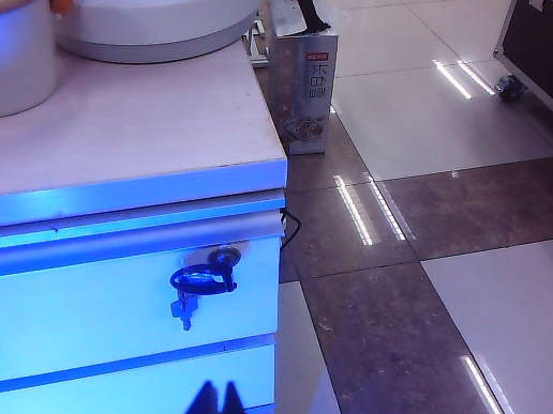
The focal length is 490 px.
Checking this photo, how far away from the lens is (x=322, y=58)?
1.301m

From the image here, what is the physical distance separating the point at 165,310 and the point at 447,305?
0.895 meters

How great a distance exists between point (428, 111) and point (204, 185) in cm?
155.3

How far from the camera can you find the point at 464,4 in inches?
94.45

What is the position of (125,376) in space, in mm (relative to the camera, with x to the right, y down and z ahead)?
(-138, 155, 449)

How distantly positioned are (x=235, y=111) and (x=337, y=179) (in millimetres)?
1119

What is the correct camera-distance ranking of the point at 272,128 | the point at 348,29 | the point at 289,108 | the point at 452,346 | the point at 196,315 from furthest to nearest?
the point at 348,29 > the point at 289,108 > the point at 452,346 > the point at 196,315 > the point at 272,128

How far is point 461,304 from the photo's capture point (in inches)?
44.91

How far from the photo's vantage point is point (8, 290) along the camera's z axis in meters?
0.335

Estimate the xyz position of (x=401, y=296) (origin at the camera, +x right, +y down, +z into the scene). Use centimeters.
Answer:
(29.0, 20.9, 114.9)

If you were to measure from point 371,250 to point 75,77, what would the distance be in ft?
3.217

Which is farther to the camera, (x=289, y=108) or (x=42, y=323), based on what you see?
(x=289, y=108)

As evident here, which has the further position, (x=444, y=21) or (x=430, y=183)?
(x=444, y=21)

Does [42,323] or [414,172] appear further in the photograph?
[414,172]

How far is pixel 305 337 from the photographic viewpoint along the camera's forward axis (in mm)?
1065

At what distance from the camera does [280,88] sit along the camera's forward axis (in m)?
1.357

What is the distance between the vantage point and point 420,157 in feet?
5.019

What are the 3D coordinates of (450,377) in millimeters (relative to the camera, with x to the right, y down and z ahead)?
(352, 345, 1010)

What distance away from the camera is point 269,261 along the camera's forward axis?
382 mm

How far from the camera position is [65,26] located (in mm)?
373

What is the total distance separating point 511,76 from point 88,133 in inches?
68.58

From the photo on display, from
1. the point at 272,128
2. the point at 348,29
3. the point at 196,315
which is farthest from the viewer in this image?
the point at 348,29

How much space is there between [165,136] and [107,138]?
0.038 m
